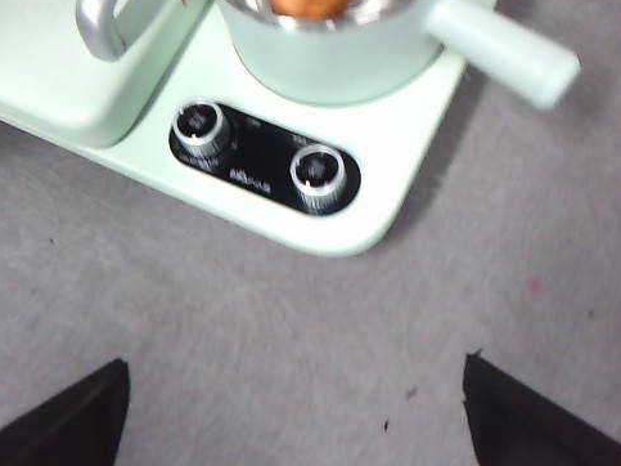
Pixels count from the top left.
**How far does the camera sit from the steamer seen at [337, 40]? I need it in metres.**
About 0.316m.

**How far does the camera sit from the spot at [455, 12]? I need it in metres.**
About 0.321m.

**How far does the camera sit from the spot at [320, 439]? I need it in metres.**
About 0.371m.

